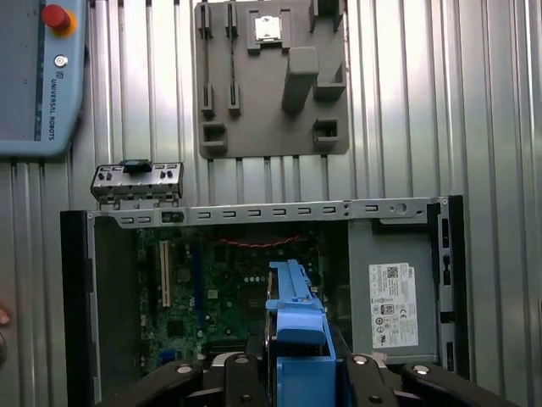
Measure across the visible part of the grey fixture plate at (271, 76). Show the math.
True size: about 20.4 cm
Edge pixels: (196, 80), (346, 77)
Apparent size = sqrt((346 - 196)^2 + (80 - 77)^2) = 150 px
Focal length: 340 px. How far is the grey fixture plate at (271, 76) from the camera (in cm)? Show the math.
Depth = focal length * true size / apparent size = 340 * 20.4 / 150 = 46.2 cm
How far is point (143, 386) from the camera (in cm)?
9.1
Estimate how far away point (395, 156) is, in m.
0.473
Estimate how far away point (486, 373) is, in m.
0.470
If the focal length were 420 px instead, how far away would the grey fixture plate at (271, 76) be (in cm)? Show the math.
Depth = focal length * true size / apparent size = 420 * 20.4 / 150 = 57.1 cm
